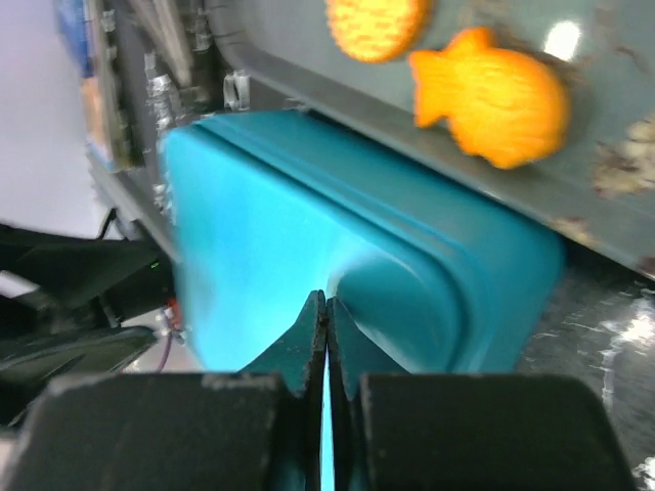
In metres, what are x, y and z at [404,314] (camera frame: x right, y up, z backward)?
(0.022, -0.020, -0.121)

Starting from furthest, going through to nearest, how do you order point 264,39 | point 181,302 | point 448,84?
point 181,302, point 264,39, point 448,84

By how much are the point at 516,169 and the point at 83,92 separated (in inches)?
23.38

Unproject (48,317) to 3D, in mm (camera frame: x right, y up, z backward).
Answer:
(-188, -45, -263)

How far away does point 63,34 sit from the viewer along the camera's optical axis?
50.8 centimetres

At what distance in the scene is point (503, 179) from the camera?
141mm

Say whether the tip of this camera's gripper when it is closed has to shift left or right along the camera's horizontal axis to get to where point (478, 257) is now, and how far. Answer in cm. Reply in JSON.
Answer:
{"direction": "right", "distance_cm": 4.4}

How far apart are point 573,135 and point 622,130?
0.52 inches

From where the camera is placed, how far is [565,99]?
0.13 metres

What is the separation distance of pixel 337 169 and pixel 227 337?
13.0 cm

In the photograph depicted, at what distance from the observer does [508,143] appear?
5.04 inches

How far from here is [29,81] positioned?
0.55 meters

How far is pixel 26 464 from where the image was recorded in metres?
0.03

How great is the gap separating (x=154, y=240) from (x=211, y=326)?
11.35 inches

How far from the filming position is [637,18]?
10.9cm

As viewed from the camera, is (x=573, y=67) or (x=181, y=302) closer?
(x=573, y=67)

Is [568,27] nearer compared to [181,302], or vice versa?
[568,27]

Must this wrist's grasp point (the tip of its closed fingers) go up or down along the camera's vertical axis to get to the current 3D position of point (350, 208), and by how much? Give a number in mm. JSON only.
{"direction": "up", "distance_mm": 33}

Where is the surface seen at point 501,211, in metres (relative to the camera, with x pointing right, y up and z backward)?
(0.060, 0.014, -0.141)

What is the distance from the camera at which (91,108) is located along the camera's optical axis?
515 mm

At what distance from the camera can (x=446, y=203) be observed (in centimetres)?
14.3

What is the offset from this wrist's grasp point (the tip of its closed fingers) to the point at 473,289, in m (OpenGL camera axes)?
(0.041, 0.008, 0.038)

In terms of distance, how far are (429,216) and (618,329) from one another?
0.261ft

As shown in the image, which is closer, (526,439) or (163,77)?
(526,439)

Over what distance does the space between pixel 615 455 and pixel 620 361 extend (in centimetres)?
13.9

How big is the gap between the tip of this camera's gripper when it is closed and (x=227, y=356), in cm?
12.4

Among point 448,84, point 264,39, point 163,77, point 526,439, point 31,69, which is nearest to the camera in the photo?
point 526,439
